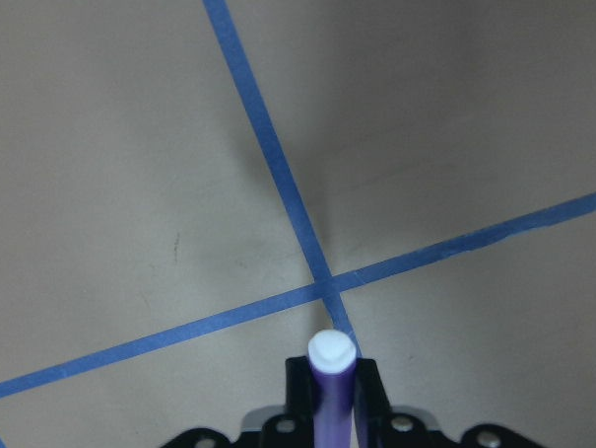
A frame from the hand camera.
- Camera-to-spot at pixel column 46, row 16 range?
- Depth: 21.8 cm.
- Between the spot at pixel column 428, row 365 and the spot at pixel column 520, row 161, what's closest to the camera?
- The spot at pixel column 520, row 161 is closest.
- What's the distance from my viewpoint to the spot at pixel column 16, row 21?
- It's roughly 21.9 cm from the lens.
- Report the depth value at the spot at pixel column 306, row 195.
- About 24.1 cm.
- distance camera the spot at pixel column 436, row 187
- Somewhere near 23.7 cm.
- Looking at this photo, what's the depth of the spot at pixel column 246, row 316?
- The spot at pixel column 246, row 316 sits about 26.4 cm away.
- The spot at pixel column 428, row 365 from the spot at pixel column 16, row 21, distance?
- About 28.4 cm.
